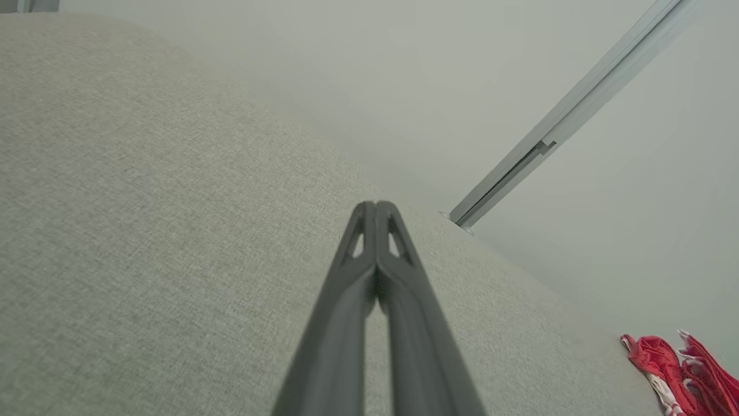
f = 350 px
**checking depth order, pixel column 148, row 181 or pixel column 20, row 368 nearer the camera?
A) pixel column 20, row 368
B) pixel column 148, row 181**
A

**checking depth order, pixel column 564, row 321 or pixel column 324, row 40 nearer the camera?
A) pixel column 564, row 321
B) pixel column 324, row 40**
A

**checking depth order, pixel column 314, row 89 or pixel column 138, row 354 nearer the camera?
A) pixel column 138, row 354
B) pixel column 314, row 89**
A

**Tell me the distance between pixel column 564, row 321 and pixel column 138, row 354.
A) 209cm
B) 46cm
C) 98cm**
B

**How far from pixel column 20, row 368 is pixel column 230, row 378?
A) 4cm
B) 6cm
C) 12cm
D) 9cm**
D

